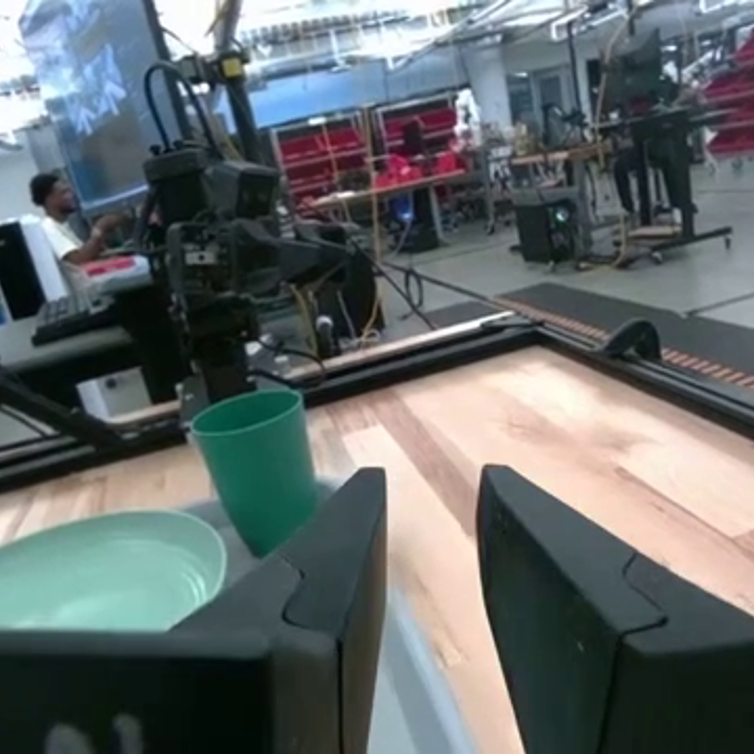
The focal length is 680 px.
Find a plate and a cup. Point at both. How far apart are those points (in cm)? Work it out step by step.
Plate: at (120, 572), depth: about 50.3 cm
Cup: at (250, 436), depth: about 45.0 cm
Difference across the image: about 15.0 cm
Depth difference = 50.3 - 45.0 = 5.3 cm
Straight-line distance = sqrt(difference across the image^2 + depth difference^2) = sqrt(15.0^2 + 5.3^2) = 15.9 cm
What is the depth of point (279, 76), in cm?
532.6
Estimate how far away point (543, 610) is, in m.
0.074
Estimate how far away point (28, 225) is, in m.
2.160
